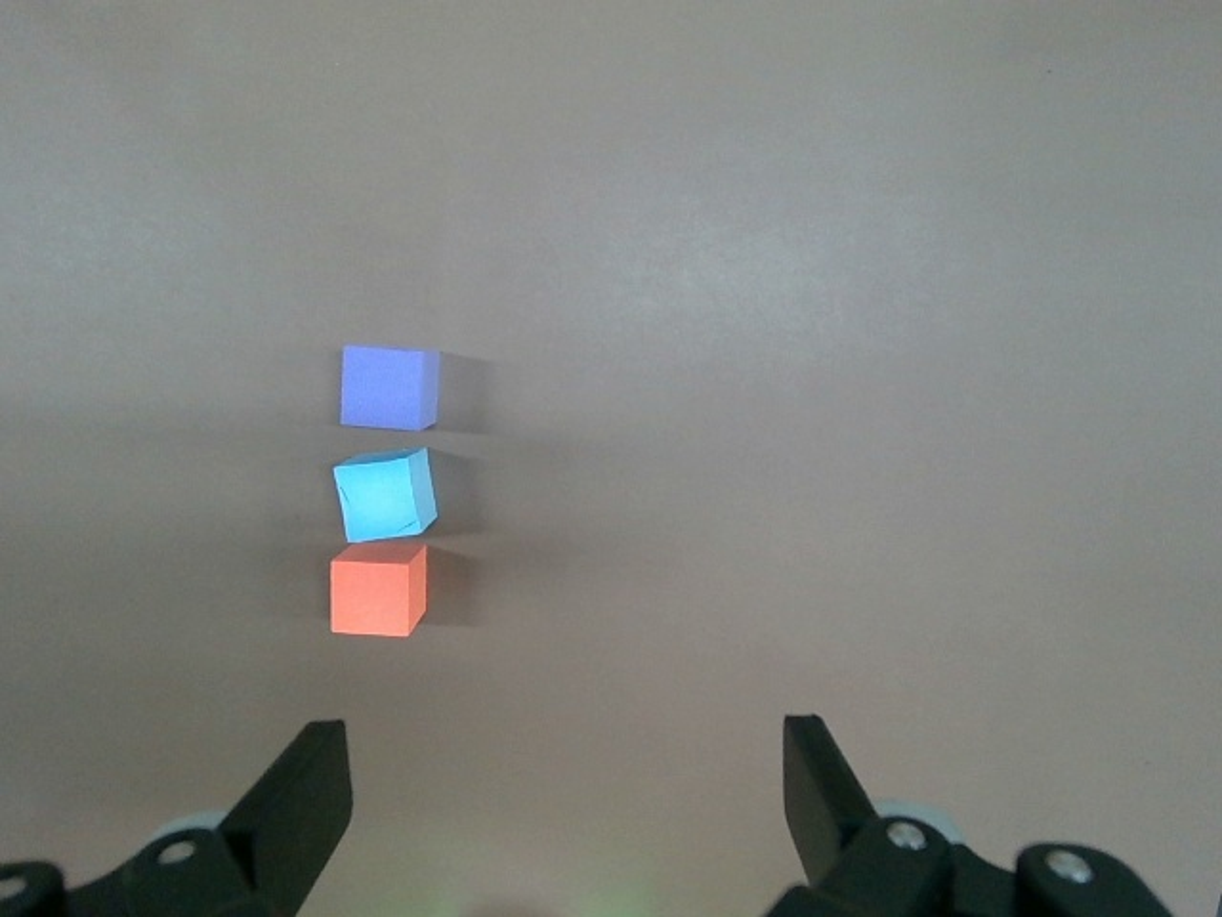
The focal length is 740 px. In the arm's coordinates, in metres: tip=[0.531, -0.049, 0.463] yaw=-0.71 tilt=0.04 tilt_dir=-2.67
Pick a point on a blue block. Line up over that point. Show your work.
Blue block: pixel (388, 386)
Going straight down, the gripper lands at: (605, 449)
Error right in the picture ≈ -0.159 m
Error up in the picture ≈ 0.058 m
Picture right, in the arm's axes = (cos(yaw), sin(yaw)) = (cos(-0.71), sin(-0.71)) = (0.758, -0.652)
Picture up, in the arm's axes = (-sin(yaw), cos(yaw)) = (0.652, 0.758)
Move = error right * picture right + error up * picture up = -0.159 * (0.758, -0.652) + 0.058 * (0.652, 0.758) = (-0.083, 0.148) m
Target = tip + move = (0.531, -0.049) + (-0.083, 0.148) = (0.448, 0.099) m
Distance to move = sqrt((-0.083)^2 + 0.148^2) = 0.170 m
Lined up to begin with (within 0.02 m)? 0.170 >= 0.02, so no
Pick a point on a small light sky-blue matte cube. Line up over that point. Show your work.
Small light sky-blue matte cube: pixel (388, 501)
Going straight down, the gripper lands at: (605, 449)
Error right in the picture ≈ -0.168 m
Error up in the picture ≈ -0.031 m
Picture right, in the arm's axes = (cos(yaw), sin(yaw)) = (cos(-0.71), sin(-0.71)) = (0.758, -0.652)
Picture up, in the arm's axes = (-sin(yaw), cos(yaw)) = (0.652, 0.758)
Move = error right * picture right + error up * picture up = -0.168 * (0.758, -0.652) + (-0.031) * (0.652, 0.758) = (-0.148, 0.086) m
Target = tip + move = (0.531, -0.049) + (-0.148, 0.086) = (0.383, 0.037) m
Distance to move = sqrt((-0.148)^2 + 0.086^2) = 0.171 m
Lined up to begin with (within 0.02 m)? 0.171 >= 0.02, so no
